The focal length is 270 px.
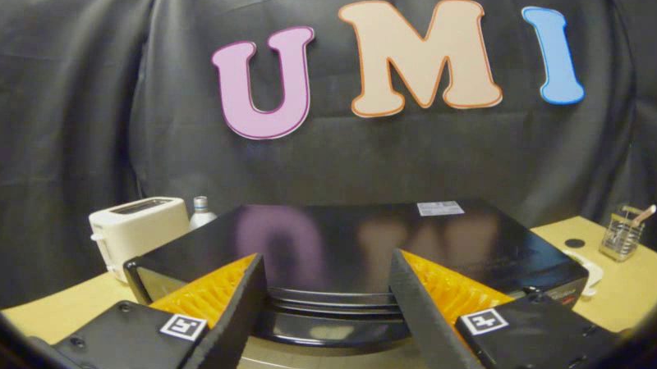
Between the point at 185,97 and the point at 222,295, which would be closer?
the point at 222,295

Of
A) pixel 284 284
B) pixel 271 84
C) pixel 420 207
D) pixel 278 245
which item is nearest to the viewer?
pixel 284 284

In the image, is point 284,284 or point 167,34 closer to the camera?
point 284,284

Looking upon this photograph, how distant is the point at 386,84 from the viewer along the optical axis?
533 millimetres

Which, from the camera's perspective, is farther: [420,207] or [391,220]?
[420,207]

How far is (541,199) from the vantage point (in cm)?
52.1

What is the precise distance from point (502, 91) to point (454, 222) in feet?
1.500

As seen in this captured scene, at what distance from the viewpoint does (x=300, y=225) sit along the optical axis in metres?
0.278

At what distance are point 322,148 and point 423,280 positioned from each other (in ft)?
1.694

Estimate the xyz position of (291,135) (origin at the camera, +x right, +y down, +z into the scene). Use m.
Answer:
(-0.088, -0.130, 0.618)

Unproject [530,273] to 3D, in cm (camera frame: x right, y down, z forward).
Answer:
(12.9, 7.2, 12.9)

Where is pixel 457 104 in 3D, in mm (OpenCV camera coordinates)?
(281, -193, 514)

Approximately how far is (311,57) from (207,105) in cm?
32.3

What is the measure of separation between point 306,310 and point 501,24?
2.377ft

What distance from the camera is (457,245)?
7.61 inches

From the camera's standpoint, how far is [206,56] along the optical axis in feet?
2.046

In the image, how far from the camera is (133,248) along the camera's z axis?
0.378m

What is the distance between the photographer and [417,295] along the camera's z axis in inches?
4.20

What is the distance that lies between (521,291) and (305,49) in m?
0.641

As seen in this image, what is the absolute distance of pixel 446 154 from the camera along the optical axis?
0.550 meters

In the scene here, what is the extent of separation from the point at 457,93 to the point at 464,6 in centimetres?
26.5

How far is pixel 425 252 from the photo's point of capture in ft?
0.624

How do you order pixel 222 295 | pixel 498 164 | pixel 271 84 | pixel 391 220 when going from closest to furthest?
pixel 222 295 < pixel 391 220 < pixel 498 164 < pixel 271 84
